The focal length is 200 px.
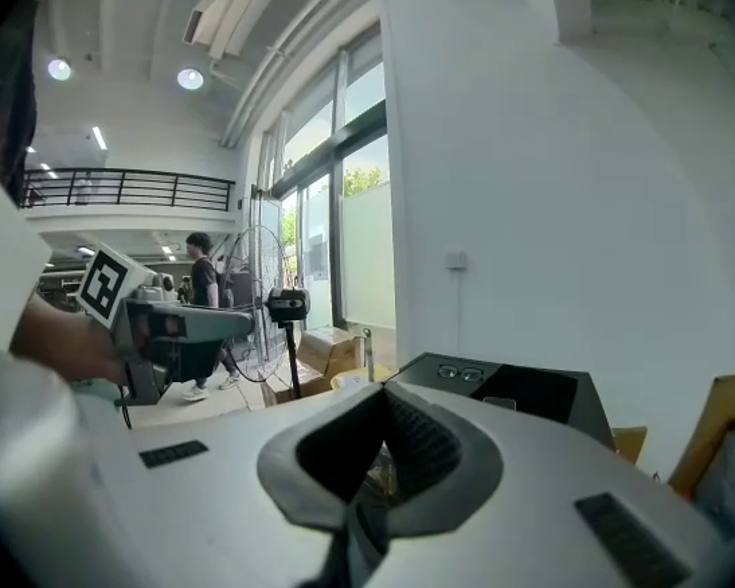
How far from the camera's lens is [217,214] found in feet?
12.407

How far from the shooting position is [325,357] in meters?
1.466

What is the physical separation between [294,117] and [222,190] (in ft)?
8.462

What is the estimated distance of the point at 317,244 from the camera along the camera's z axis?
2287mm

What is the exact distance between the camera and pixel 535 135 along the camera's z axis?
1.875 ft

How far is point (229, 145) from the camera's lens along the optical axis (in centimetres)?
383.7

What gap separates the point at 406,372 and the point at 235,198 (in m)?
5.111

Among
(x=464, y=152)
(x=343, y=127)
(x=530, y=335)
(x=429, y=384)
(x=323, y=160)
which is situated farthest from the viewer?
(x=323, y=160)

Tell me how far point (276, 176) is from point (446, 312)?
11.312ft

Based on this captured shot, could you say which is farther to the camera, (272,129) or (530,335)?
(272,129)

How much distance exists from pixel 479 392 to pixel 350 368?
1.192 meters

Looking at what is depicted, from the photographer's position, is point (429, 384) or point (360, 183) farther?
point (360, 183)

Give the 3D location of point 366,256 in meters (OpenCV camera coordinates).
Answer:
(-0.014, -0.334, 1.776)

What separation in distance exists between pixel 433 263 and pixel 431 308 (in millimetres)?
243

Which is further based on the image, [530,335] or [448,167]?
[448,167]

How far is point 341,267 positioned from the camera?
2019 millimetres

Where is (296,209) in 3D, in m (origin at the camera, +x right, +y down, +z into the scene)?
(-0.972, -1.130, 2.546)

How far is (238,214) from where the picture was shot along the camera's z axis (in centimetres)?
372.9

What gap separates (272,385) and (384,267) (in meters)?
1.210

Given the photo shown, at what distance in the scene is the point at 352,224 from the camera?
1.871 meters

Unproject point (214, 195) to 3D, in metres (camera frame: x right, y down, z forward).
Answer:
(-3.604, -2.225, 3.845)

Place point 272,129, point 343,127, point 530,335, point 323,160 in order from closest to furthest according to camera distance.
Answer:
point 530,335
point 343,127
point 323,160
point 272,129

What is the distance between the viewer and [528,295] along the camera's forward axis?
27.96 inches
